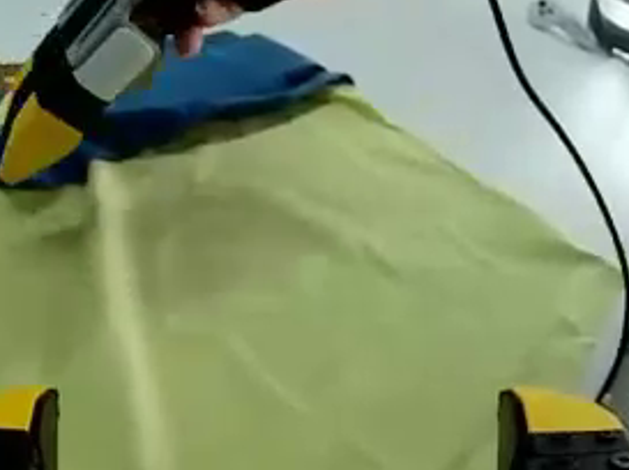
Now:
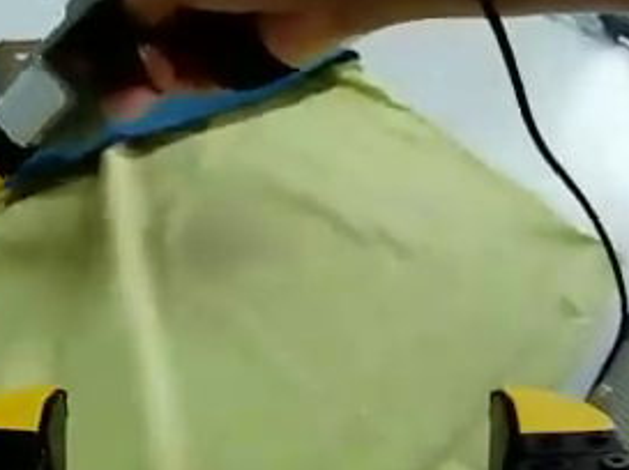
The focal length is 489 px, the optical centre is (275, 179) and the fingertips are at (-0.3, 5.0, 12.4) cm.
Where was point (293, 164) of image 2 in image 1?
[285, 184]
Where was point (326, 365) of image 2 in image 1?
[319, 389]
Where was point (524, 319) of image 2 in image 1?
[523, 338]
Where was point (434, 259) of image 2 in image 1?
[431, 279]
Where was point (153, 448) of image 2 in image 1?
out of view
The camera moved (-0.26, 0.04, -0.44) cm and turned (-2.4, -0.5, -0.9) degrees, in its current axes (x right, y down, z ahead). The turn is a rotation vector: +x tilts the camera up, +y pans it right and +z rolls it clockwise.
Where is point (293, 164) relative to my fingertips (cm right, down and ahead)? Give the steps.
Same point in image 1: (285, 184)
Lens distortion: small
Corrected for the turn = (285, 184) rotated by (2.4, 0.5, 0.9) degrees = (289, 164)
Disparity in x = 289 - 293 = -4 px, too small to triangulate
Depth ≈ 28.8 cm
Right of the camera = (x - centre x) * depth / focal length = (293 - 275) * 28.8 / 489 = 1.1 cm
Down from the camera = (y - centre y) * depth / focal length = (164 - 179) * 28.8 / 489 = -0.9 cm
Offset = (right, down, depth) - fingertips = (1.1, -0.9, 28.8) - (-0.3, 5.0, 12.4) = (1.4, -5.9, 16.4) cm
Would closing now pinch that exact spot? no
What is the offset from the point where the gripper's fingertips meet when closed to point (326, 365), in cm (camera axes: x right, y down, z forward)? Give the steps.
Same point in image 1: (319, 389)
Lens distortion: too large to triangulate
Depth ≈ 19.0 cm
Right of the camera ≈ 2.1 cm
Down from the camera ≈ 7.6 cm
Offset = (right, down, depth) - fingertips = (2.1, 7.6, 19.0) - (-0.3, 5.0, 12.4) = (2.4, 2.6, 6.6) cm
Would closing now pinch that exact spot? no
